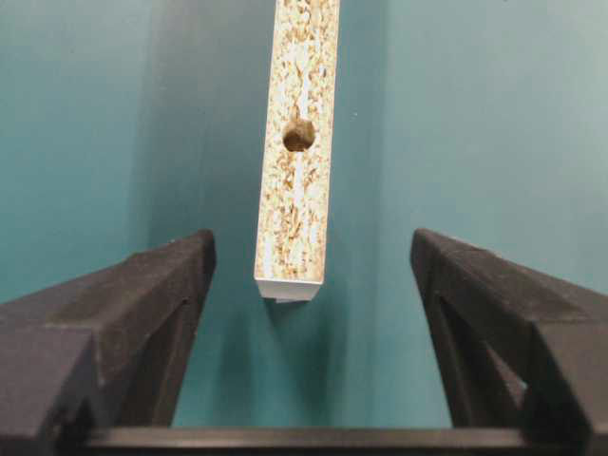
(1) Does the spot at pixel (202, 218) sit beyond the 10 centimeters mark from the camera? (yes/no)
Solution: Yes.
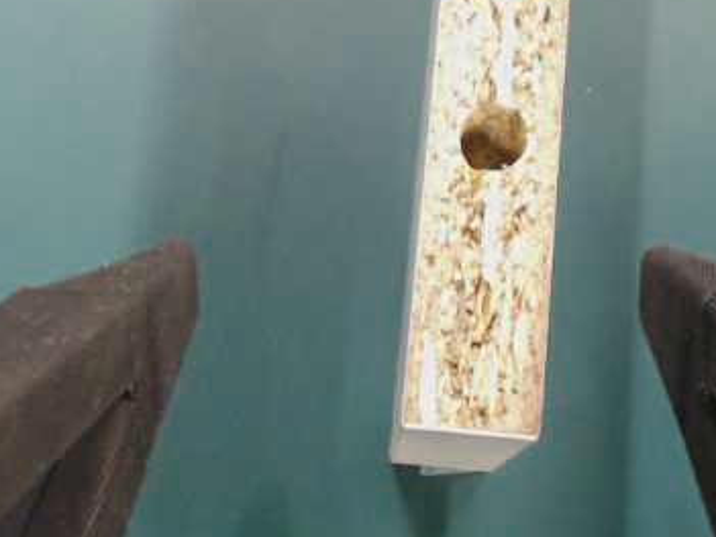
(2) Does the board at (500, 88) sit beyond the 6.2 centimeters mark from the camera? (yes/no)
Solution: Yes.
